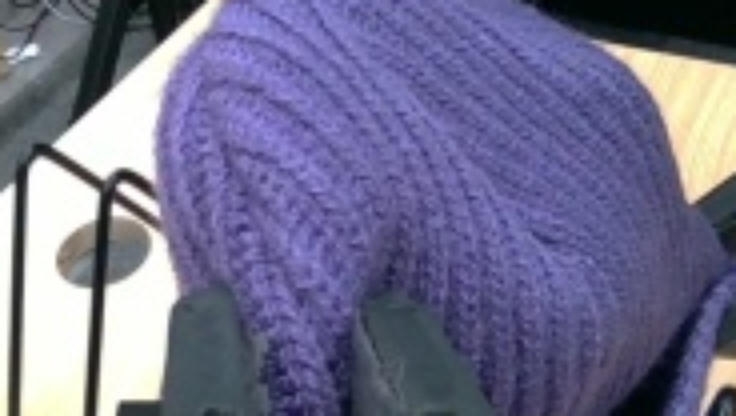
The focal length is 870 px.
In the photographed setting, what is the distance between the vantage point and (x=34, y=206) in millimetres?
447

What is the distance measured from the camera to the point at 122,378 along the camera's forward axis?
0.366 metres

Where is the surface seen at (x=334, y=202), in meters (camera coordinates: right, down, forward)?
(-0.005, -0.001, 0.110)

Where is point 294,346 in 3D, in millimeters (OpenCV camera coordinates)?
(-8, 15, 96)

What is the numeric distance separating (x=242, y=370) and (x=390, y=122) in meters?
0.054

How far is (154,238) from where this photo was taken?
42.8cm

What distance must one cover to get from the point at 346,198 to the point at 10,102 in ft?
5.016

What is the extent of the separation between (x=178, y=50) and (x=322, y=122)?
448mm

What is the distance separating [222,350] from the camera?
0.087 m

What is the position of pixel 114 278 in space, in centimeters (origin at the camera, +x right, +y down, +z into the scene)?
(-12.4, 3.4, 41.1)

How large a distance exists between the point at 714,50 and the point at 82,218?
117.9 cm

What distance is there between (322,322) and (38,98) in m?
1.529

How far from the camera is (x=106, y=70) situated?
1334mm

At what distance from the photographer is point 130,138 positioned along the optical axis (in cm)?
48.5

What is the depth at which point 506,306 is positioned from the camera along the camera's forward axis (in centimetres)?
12.4

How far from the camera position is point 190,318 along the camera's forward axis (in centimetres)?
9.3

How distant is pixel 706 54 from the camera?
140.3cm
